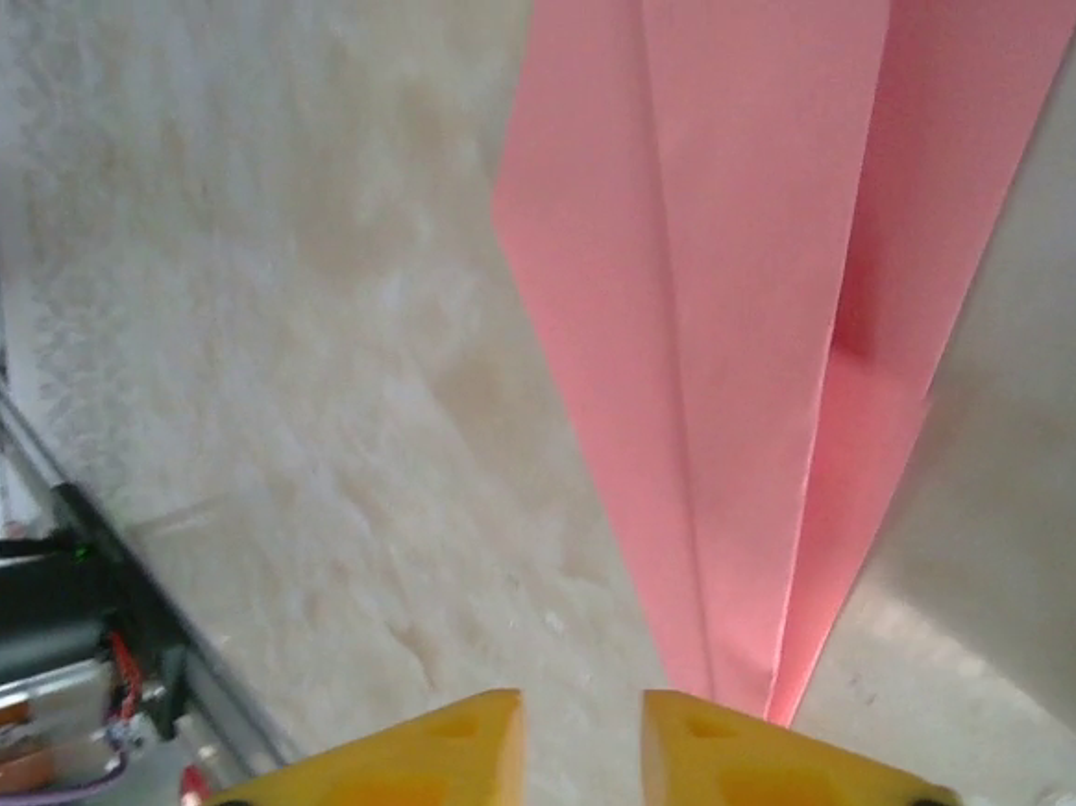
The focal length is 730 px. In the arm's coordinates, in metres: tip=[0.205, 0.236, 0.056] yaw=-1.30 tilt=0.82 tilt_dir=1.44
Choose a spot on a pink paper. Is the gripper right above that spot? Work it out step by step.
Pink paper: pixel (760, 82)
Going straight down, the gripper lands at: (774, 620)
Gap right in the image ≈ -0.005 m
Gap up in the image ≈ 0.090 m
Image right, in the arm's axes = (cos(yaw), sin(yaw)) = (cos(-1.30), sin(-1.30)) = (0.267, -0.964)
Image up, in the arm's axes = (-sin(yaw), cos(yaw)) = (0.964, 0.267)
Move = gap right × image right + gap up × image up = -0.005 × (0.267, -0.964) + 0.090 × (0.964, 0.267) = (0.085, 0.029) m
New position = tip + move = (0.205, 0.236) + (0.085, 0.029) = (0.290, 0.265) m
Length of the move = √(0.085² + 0.029²) = 0.090 m
Lined up (within 0.02 m)? 0.090 ≥ 0.02, so no
